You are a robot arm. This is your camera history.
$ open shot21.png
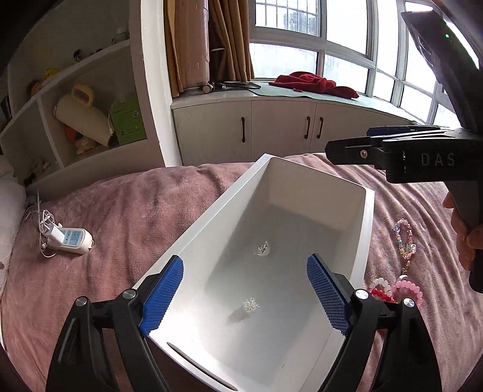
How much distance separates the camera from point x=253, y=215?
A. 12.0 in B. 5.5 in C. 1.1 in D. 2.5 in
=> A.
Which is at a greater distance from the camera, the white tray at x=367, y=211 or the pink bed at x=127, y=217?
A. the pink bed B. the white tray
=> A.
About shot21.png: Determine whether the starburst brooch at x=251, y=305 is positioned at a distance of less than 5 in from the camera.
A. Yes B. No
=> B.
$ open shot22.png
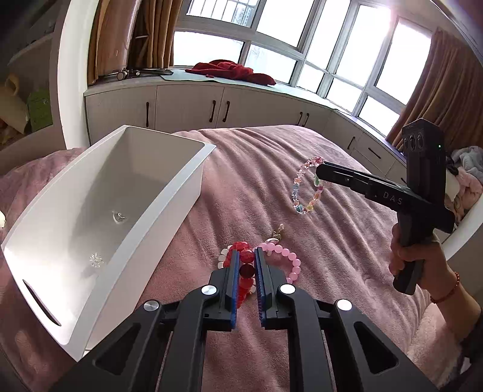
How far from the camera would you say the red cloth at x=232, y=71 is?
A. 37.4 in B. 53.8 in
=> A.
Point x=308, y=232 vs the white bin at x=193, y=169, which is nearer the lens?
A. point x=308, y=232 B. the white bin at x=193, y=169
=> B.
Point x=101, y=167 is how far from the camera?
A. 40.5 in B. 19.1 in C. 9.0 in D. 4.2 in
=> C.
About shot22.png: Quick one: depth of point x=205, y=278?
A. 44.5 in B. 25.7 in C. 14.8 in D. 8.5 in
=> D.
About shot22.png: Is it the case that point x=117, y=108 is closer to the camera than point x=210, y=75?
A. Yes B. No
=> A.
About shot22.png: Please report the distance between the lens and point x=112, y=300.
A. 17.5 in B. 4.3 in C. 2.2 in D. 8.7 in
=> B.
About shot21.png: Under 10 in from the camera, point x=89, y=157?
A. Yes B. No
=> B.
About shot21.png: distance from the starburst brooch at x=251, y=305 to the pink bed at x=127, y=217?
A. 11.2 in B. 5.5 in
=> A.
